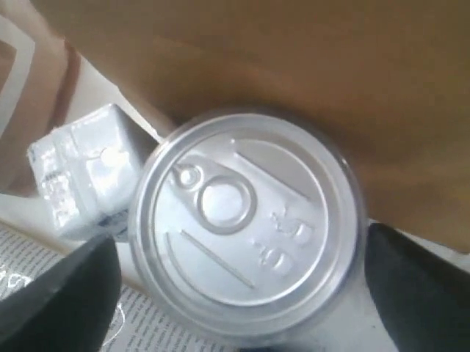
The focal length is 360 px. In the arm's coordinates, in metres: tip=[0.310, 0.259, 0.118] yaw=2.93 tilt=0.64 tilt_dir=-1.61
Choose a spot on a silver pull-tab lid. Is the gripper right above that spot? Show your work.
Silver pull-tab lid: pixel (242, 227)
Spot straight below the gripper: (238, 262)
Gap right in the image ≈ 0.002 m
Gap up in the image ≈ 0.010 m
Image right, in the arm's axes = (cos(yaw), sin(yaw)) = (cos(2.93), sin(2.93)) = (-0.978, 0.210)
Image up, in the arm's axes = (-sin(yaw), cos(yaw)) = (-0.210, -0.978)
Move = gap right × image right + gap up × image up = 0.002 × (-0.978, 0.210) + 0.010 × (-0.210, -0.978) = (-0.004, -0.009) m
Target = tip + move = (0.310, 0.259) + (-0.004, -0.009) = (0.306, 0.250) m
Length of the move = √((-0.004)² + (-0.009)²) = 0.010 m
Lined up (within 0.02 m)? 0.010 < 0.02, so yes
